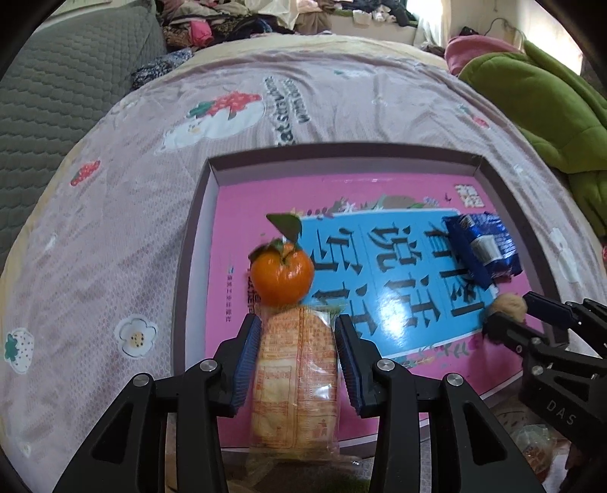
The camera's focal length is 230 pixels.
- depth of the orange-printed snack pack at x=296, y=379
- ~9.1 centimetres
- Which lies at a shorter distance from the camera: the point at x=155, y=189 or the mandarin at x=282, y=276?
- the mandarin at x=282, y=276
- Give me the range from the camera to the point at x=286, y=80.
- ~33.1 centimetres
